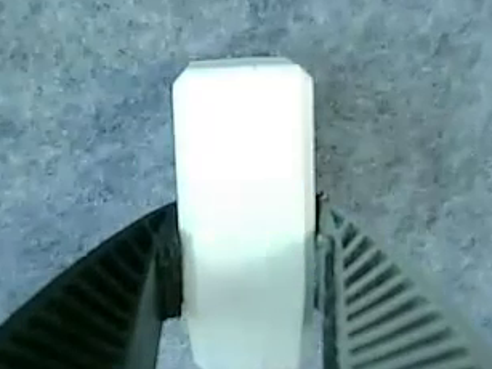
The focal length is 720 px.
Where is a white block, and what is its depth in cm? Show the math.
Position in the image: (242, 111)
Endpoints: (180, 229), (313, 226)
Apparent span = √((313 − 180)² + (229 − 226)²) = 133 px
Physical span ≈ 2.2 cm
Distance = focal length × physical span ÷ apparent span = 720 × 2.2 ÷ 133 = 11.9 cm
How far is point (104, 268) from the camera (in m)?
0.11
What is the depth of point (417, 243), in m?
0.17
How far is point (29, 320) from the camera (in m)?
0.10
